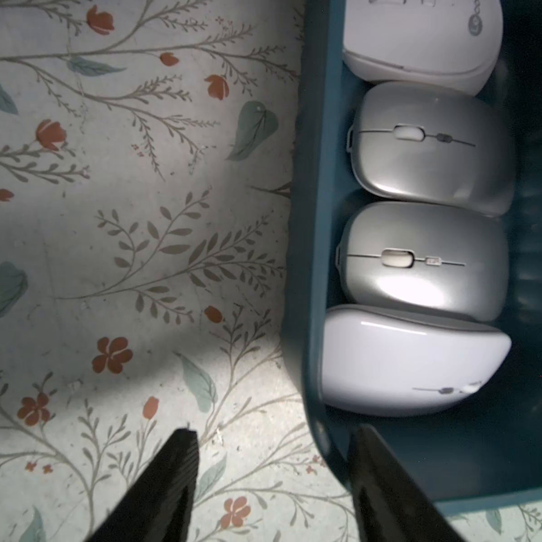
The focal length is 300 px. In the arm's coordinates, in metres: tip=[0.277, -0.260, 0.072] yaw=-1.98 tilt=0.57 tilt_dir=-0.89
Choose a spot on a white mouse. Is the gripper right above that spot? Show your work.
White mouse: at (406, 364)
Where the gripper would land: (235, 382)
Gap right in the picture ≈ 0.073 m
Gap up in the picture ≈ 0.012 m
Picture right, in the arm's axes = (cos(yaw), sin(yaw)) = (cos(-1.98), sin(-1.98)) = (-0.398, -0.917)
Picture up, in the arm's axes = (-sin(yaw), cos(yaw)) = (0.917, -0.398)
Move = gap right · picture right + gap up · picture up = 0.073 · (-0.398, -0.917) + 0.012 · (0.917, -0.398) = (-0.018, -0.072) m
Target = tip + move = (0.277, -0.260) + (-0.018, -0.072) = (0.259, -0.332) m
Length of the move = √((-0.018)² + (-0.072)²) = 0.074 m
Lined up (within 0.02 m)? 0.074 ≥ 0.02, so no
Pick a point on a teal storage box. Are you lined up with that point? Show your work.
Teal storage box: at (523, 443)
Where the gripper would land: (235, 382)
Gap right in the picture ≈ 0.129 m
Gap up in the picture ≈ -0.025 m
Picture right, in the arm's axes = (cos(yaw), sin(yaw)) = (cos(-1.98), sin(-1.98)) = (-0.398, -0.917)
Picture up, in the arm's axes = (-sin(yaw), cos(yaw)) = (0.917, -0.398)
Move = gap right · picture right + gap up · picture up = 0.129 · (-0.398, -0.917) + (-0.025) · (0.917, -0.398) = (-0.074, -0.108) m
Target = tip + move = (0.277, -0.260) + (-0.074, -0.108) = (0.203, -0.368) m
Length of the move = √((-0.074)² + (-0.108)²) = 0.131 m
Lined up (within 0.02 m)? 0.131 ≥ 0.02, so no
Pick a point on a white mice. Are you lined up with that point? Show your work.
White mice: at (433, 42)
Where the gripper would land: (235, 382)
Gap right in the picture ≈ 0.095 m
Gap up in the picture ≈ 0.160 m
Picture right, in the arm's axes = (cos(yaw), sin(yaw)) = (cos(-1.98), sin(-1.98)) = (-0.398, -0.917)
Picture up, in the arm's axes = (-sin(yaw), cos(yaw)) = (0.917, -0.398)
Move = gap right · picture right + gap up · picture up = 0.095 · (-0.398, -0.917) + 0.160 · (0.917, -0.398) = (0.109, -0.151) m
Target = tip + move = (0.277, -0.260) + (0.109, -0.151) = (0.386, -0.411) m
Length of the move = √(0.109² + (-0.151)²) = 0.186 m
Lined up (within 0.02 m)? 0.186 ≥ 0.02, so no
